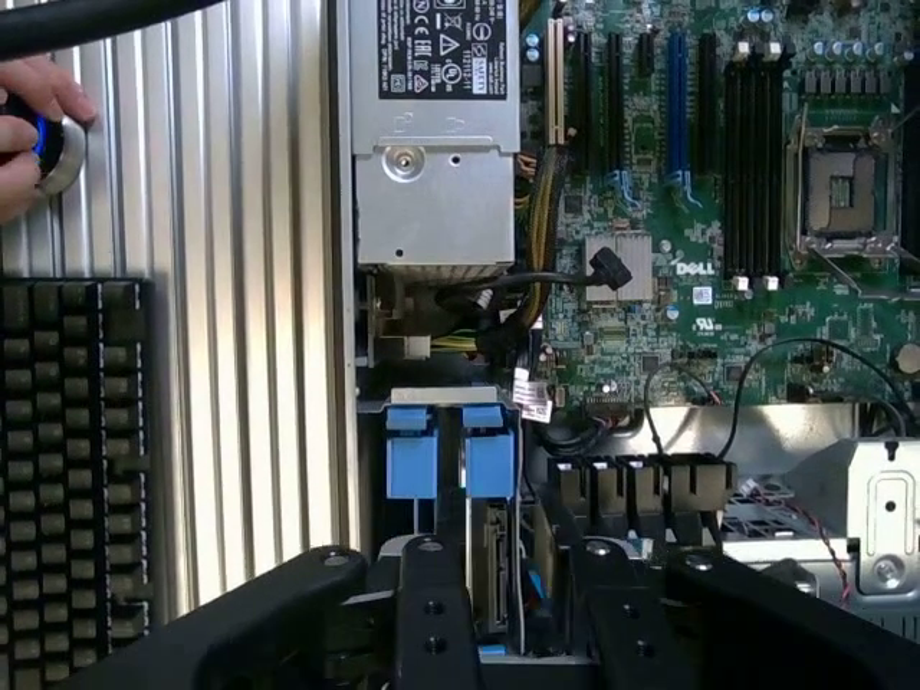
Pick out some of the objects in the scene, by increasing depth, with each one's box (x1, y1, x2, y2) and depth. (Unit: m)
- silver power supply: [349, 0, 520, 282], 0.222 m
- blue plastic drive latch: [385, 407, 438, 500], 0.241 m
- blue plastic drive latch: [463, 405, 516, 499], 0.242 m
- black cable connector: [589, 247, 632, 292], 0.314 m
- black keyboard: [0, 279, 152, 690], 0.363 m
- green computer motherboard: [525, 0, 920, 405], 0.376 m
- silver CPU socket: [786, 118, 897, 257], 0.381 m

